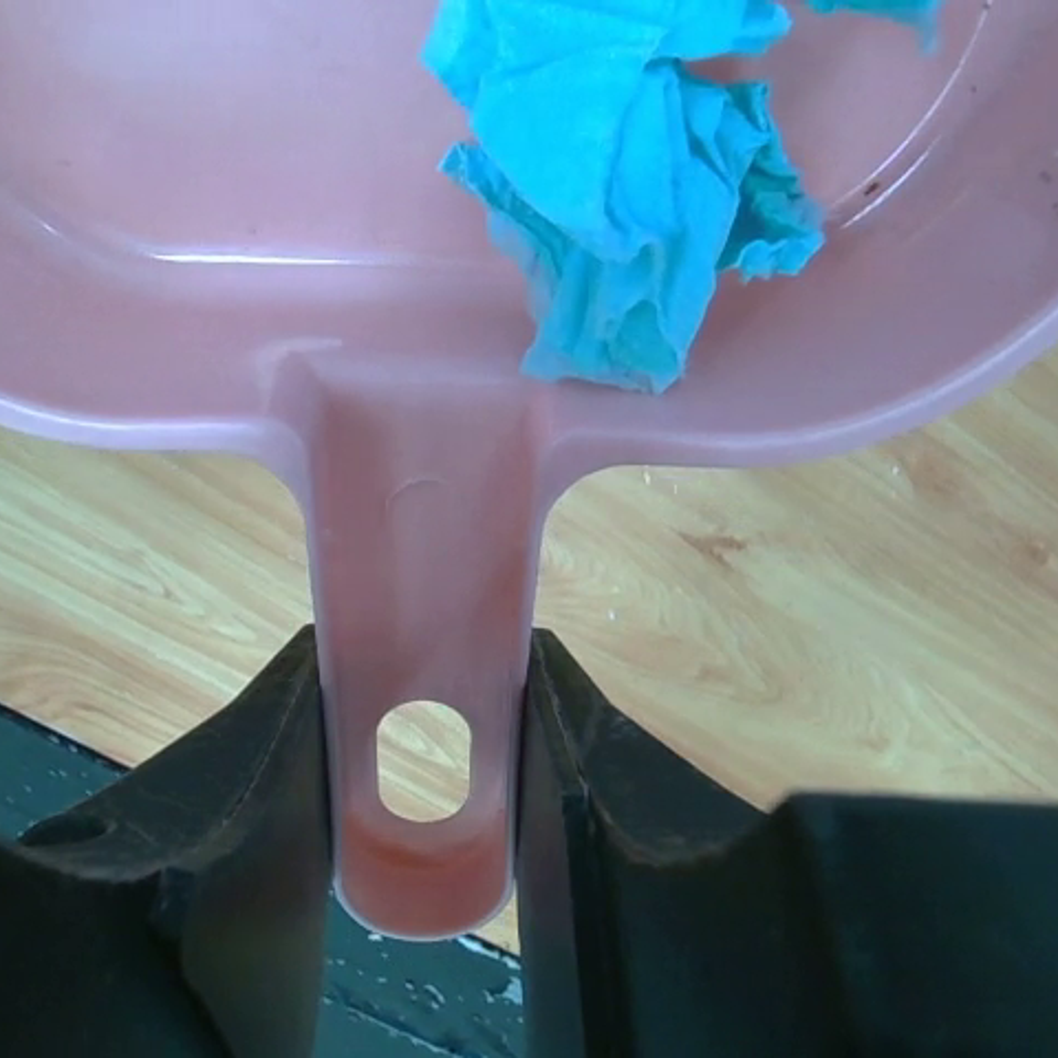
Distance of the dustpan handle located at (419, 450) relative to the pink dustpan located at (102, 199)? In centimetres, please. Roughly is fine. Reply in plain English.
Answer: The vector from the pink dustpan located at (102, 199) to the dustpan handle located at (419, 450) has a length of 5 cm.
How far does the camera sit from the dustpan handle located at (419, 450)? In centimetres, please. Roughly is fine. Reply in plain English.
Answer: The distance from the camera to the dustpan handle located at (419, 450) is 11 cm.
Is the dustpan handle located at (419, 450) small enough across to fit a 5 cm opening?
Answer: yes
